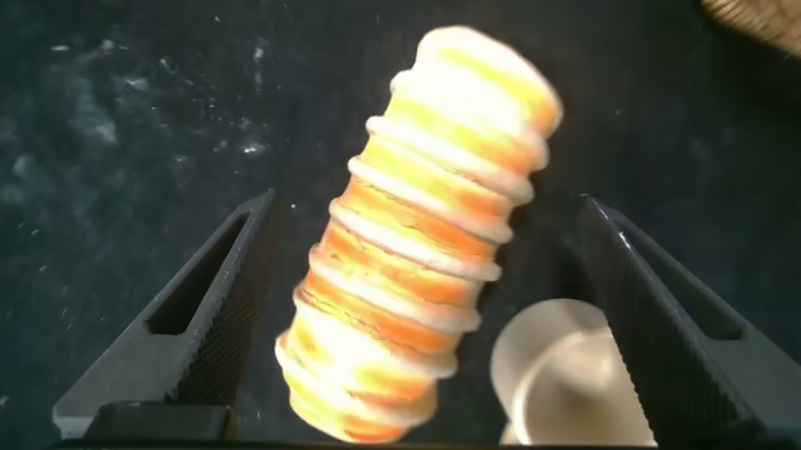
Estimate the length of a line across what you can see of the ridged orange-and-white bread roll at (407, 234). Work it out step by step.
Actual size ≈ 6.2 cm
Opposite edges: (332, 202), (500, 274)
Apparent size = sqrt((500 - 332)^2 + (274 - 202)^2) = 183 px
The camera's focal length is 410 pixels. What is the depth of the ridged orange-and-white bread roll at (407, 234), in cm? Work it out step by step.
Depth = focal length * actual size / apparent size = 410 * 6.2 / 183 = 13.9 cm
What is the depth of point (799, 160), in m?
0.160
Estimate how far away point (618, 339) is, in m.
0.103
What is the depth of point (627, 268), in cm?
9.9
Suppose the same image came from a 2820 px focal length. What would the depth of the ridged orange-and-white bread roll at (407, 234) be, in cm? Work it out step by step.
Depth = focal length * actual size / apparent size = 2820 * 6.2 / 183 = 95.5 cm
